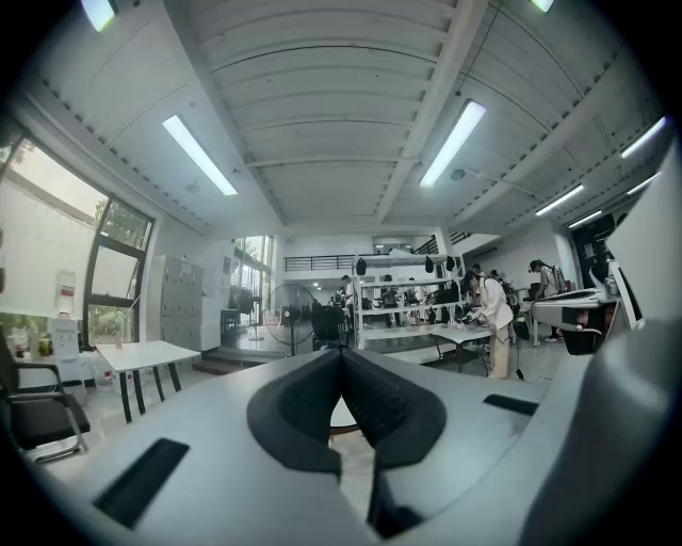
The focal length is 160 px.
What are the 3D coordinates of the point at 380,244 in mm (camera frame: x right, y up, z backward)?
(1571, 852, -5886)

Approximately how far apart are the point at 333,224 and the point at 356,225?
1.639 ft

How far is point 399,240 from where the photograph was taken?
5989 millimetres

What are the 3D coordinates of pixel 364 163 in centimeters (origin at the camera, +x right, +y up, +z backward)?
(36.7, 145.4, -202.4)

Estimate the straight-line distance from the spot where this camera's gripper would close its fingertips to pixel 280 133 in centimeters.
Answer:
220.8

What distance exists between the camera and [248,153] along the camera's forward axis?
1643 mm

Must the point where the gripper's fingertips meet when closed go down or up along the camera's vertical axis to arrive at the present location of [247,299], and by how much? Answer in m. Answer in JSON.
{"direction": "down", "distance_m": 0.935}

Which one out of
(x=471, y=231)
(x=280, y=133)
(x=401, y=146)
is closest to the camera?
(x=280, y=133)

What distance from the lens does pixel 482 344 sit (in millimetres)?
2204

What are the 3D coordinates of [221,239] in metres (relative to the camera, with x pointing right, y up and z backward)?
(-2.774, 0.664, -3.306)

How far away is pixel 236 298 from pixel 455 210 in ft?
20.821

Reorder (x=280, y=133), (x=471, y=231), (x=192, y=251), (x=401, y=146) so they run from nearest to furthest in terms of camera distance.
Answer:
1. (x=280, y=133)
2. (x=401, y=146)
3. (x=192, y=251)
4. (x=471, y=231)

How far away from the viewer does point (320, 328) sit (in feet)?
9.284

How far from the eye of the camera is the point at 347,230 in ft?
11.136

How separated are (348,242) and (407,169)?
13.581ft

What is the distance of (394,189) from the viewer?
2297mm

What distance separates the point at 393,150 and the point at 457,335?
2.572 m

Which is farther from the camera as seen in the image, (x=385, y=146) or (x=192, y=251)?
(x=192, y=251)

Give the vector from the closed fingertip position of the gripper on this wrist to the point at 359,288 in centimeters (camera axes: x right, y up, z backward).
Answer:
(31.8, -27.4, -239.0)

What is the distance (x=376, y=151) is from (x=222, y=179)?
1989 mm

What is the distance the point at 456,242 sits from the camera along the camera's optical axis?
18.817 feet

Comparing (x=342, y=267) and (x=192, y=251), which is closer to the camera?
(x=192, y=251)

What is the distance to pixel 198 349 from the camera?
234.7cm

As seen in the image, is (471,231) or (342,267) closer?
(471,231)

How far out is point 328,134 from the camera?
1572 mm

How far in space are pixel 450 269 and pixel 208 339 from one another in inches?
195.32

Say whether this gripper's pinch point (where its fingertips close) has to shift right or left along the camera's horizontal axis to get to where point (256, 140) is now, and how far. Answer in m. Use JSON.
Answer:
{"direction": "left", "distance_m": 0.987}
